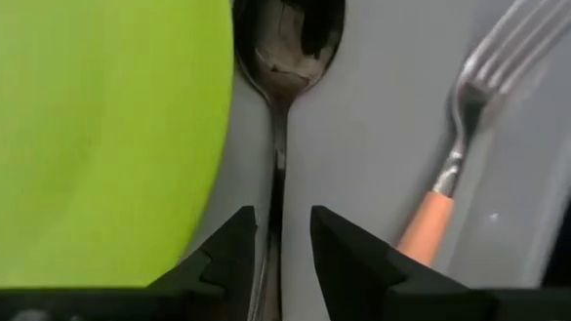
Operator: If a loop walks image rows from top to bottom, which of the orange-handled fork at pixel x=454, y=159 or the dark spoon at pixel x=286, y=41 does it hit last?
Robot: the orange-handled fork
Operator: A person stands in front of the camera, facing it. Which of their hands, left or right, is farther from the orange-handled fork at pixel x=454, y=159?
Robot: right
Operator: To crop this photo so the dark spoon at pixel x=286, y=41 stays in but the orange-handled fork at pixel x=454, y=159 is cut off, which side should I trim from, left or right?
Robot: right
